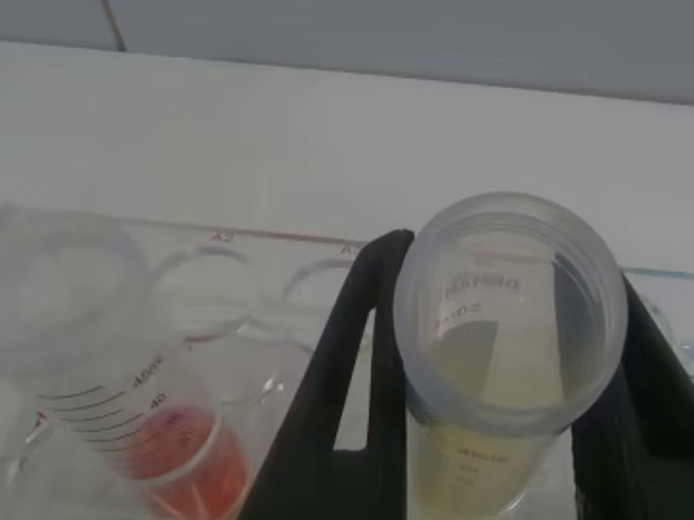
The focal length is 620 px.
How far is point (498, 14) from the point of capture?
304 millimetres

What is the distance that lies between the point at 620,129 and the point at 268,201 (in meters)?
0.18

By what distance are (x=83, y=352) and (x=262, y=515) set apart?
0.194 ft

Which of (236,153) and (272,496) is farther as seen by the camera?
(236,153)

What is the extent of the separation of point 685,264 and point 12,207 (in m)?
0.30

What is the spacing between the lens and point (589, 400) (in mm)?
82

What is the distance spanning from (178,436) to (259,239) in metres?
0.15

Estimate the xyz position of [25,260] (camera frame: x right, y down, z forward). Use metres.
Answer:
(-0.057, 0.000, 0.120)

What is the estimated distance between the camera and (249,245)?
280mm

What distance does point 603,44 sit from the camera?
304 mm

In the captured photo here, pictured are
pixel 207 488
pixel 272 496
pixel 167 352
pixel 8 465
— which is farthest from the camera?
pixel 8 465

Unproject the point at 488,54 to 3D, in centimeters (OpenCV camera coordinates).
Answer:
(7.4, -10.7, 32.1)

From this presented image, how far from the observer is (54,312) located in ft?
0.38

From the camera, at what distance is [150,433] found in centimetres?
13.4

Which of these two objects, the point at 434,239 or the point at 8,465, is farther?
the point at 8,465

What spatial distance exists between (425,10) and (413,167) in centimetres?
8.0

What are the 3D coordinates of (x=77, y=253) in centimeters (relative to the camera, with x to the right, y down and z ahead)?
(-4.8, -0.1, 12.1)

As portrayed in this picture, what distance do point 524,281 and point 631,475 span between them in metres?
0.04

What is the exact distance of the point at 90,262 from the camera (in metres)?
0.12

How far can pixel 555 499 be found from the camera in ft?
0.63

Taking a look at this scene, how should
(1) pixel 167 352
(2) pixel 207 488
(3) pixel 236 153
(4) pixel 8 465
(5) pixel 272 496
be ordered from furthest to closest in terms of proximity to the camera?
(3) pixel 236 153, (4) pixel 8 465, (2) pixel 207 488, (1) pixel 167 352, (5) pixel 272 496

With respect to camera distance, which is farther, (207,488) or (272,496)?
(207,488)

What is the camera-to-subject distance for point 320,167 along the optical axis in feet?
1.01
